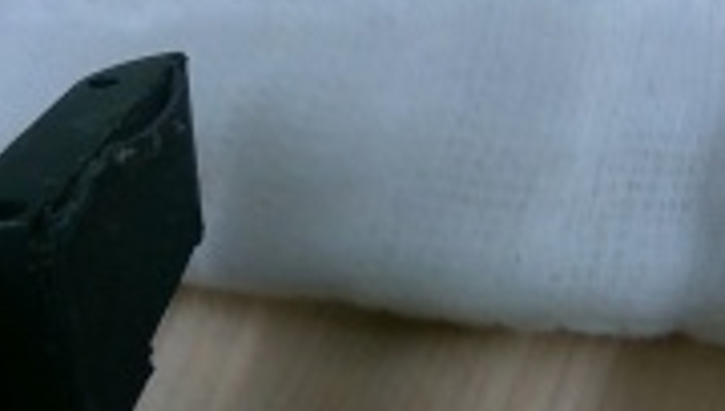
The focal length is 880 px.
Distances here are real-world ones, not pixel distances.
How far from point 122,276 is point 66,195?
0.037 feet

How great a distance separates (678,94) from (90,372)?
8.3 centimetres

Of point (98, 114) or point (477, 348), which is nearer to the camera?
point (98, 114)

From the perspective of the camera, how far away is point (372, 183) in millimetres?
122

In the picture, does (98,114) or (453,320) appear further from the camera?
(453,320)

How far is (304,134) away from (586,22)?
0.045 meters

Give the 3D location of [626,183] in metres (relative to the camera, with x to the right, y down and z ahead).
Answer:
(0.036, -0.003, 0.117)

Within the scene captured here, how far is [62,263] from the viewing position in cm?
7.3

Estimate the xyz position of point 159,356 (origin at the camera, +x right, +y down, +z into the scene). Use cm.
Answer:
(-2.7, 2.0, 12.1)

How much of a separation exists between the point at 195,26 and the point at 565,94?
57 mm

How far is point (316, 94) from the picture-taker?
0.417ft

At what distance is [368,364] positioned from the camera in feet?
0.389

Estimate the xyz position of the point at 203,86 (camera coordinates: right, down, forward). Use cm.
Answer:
(-2.3, -1.7, 12.8)

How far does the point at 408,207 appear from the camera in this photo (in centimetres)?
12.1

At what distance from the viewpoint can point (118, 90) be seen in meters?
0.093

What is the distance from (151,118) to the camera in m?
0.090

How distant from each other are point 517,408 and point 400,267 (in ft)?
0.078

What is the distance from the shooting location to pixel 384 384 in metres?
0.117

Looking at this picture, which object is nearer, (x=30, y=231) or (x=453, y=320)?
(x=30, y=231)

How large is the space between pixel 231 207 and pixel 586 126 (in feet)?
0.166

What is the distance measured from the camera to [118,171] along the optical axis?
0.082m
